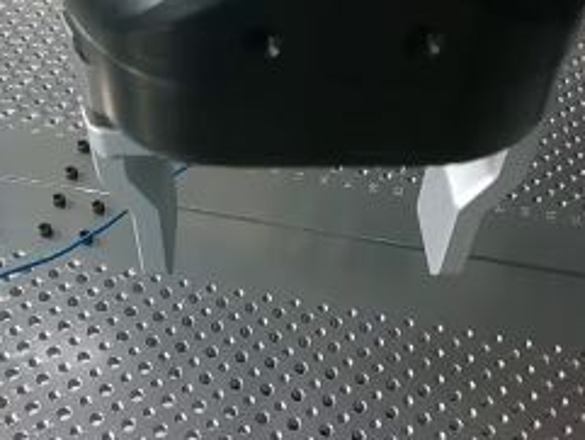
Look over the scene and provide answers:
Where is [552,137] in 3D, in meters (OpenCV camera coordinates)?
(0.225, -0.072, 0.661)

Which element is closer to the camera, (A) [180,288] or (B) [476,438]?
(B) [476,438]

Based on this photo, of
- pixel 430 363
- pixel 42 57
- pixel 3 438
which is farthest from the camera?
pixel 42 57

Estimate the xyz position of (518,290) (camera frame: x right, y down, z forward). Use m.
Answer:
(0.163, 0.051, 0.546)

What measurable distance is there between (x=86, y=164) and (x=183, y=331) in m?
0.174

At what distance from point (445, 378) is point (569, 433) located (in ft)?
0.266

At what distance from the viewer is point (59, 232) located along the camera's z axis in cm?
53.1

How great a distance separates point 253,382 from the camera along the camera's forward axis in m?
0.471

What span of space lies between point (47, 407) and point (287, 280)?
0.602 feet

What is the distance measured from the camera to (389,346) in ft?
1.645

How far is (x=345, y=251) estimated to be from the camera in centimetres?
55.0

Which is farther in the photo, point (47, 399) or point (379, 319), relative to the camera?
point (379, 319)

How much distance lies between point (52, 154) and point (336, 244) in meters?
0.237

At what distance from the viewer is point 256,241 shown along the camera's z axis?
0.546m

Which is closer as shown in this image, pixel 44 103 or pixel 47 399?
pixel 47 399

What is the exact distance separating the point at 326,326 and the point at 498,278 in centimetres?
13.9

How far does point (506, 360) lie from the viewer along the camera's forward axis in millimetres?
506

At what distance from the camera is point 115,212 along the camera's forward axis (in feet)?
1.797

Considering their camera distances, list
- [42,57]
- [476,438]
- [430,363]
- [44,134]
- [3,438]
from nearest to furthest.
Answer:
[3,438] < [476,438] < [430,363] < [44,134] < [42,57]

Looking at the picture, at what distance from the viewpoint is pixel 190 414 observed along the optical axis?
45.1cm

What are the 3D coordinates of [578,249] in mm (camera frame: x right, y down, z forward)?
(217, 22, 579)

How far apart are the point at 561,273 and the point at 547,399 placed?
110 mm

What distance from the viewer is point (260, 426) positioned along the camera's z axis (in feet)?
1.484
